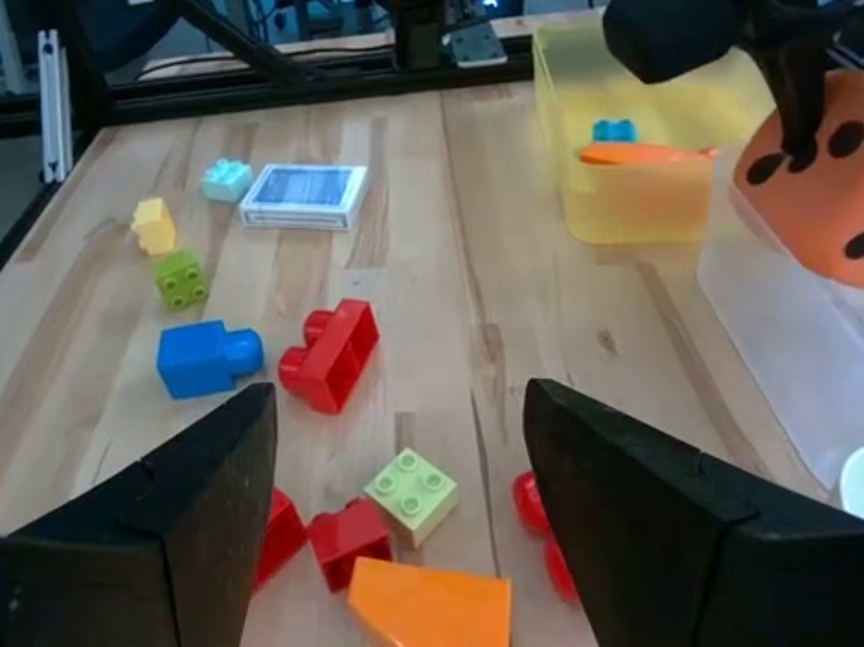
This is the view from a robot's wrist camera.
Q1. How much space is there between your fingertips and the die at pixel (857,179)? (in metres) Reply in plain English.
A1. The fingertips are 0.276m from the die at pixel (857,179).

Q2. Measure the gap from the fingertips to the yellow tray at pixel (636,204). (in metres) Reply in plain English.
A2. I'd put it at 0.352m.

